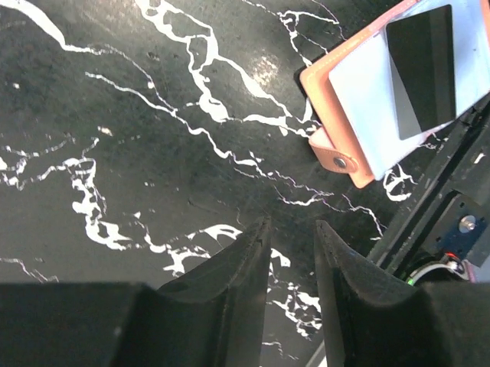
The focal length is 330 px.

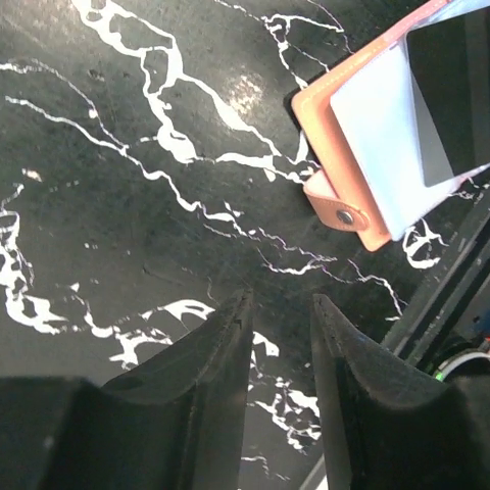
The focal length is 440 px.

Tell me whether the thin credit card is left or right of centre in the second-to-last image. right
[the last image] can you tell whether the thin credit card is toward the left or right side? right
